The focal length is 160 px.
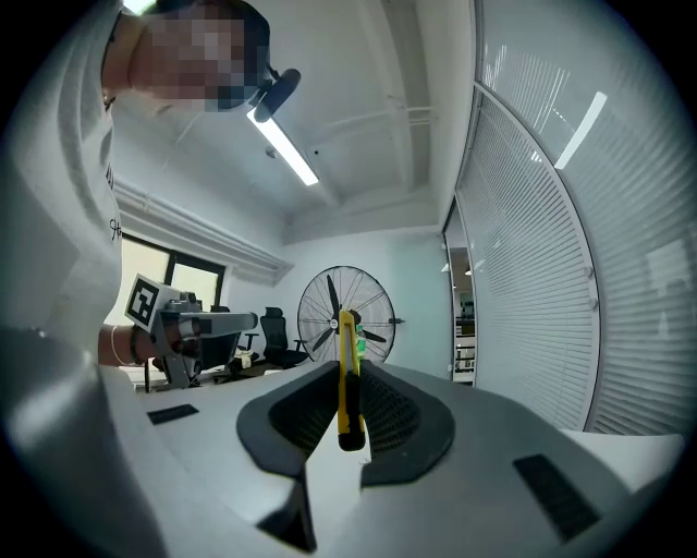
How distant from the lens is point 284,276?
3.25 meters

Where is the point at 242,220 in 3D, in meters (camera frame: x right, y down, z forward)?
(-1.926, -1.056, 2.530)

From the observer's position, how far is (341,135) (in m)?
1.92

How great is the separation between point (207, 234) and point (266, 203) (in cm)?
155.9

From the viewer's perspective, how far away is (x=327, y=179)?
8.784ft

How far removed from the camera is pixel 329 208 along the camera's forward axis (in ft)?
10.86

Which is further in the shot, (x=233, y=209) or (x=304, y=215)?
(x=304, y=215)

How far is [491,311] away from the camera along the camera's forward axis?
3.182 feet

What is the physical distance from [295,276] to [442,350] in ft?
9.30

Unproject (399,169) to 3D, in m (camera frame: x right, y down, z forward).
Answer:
(0.866, -1.973, 2.553)

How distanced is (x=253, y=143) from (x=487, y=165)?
288.1 centimetres

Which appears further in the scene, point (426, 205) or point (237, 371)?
point (426, 205)

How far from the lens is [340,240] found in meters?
2.99

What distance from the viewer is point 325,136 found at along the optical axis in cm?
191.8

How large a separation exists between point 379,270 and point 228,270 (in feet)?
8.45

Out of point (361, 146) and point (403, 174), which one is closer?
point (361, 146)

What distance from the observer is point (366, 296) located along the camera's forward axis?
1.05 metres

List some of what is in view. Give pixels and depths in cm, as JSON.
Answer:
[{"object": "yellow utility knife", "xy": [346, 371], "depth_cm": 10.4}]
